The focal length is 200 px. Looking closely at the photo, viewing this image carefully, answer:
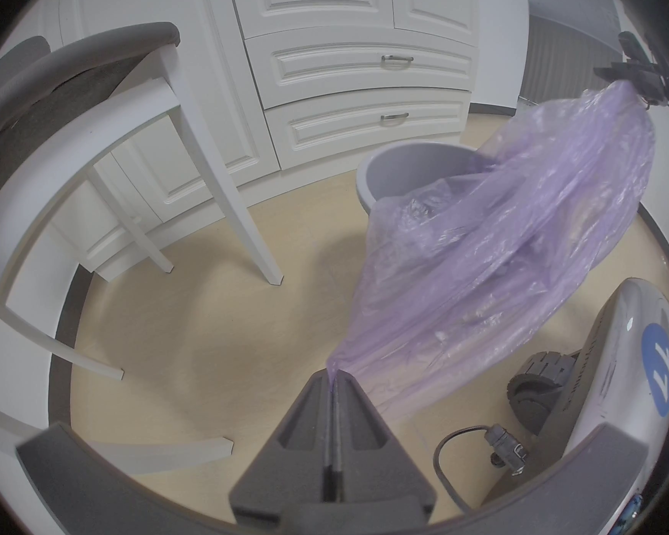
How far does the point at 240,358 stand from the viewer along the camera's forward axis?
0.323m

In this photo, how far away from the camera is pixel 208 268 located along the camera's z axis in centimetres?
46.2

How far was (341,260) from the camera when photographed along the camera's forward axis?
0.430 metres

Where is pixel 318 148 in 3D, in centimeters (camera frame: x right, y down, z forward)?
(-4.6, -35.8, 54.0)

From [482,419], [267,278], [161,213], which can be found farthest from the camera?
[161,213]

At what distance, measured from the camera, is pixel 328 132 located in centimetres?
51.7

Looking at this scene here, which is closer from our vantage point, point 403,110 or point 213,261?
point 213,261

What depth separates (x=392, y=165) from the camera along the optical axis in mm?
236

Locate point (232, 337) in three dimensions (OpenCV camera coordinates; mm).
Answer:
(-199, 136, 348)

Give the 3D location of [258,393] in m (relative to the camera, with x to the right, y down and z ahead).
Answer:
(-0.127, 0.211, 0.285)

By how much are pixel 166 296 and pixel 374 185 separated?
55.9 cm

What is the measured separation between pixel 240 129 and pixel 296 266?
0.381 meters

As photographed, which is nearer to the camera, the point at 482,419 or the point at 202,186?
the point at 482,419

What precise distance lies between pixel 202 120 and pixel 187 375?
0.430m

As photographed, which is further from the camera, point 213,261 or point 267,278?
point 213,261

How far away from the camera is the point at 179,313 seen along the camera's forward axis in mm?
390

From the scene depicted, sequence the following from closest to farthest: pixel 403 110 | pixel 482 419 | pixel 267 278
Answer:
pixel 482 419
pixel 267 278
pixel 403 110

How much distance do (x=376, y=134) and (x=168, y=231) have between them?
29.27 inches

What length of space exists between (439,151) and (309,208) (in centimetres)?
38.5

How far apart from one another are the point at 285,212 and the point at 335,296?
0.314 metres

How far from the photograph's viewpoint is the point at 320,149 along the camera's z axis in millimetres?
545

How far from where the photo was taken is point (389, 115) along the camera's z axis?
52.8 cm

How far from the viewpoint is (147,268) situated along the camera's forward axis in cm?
50.0
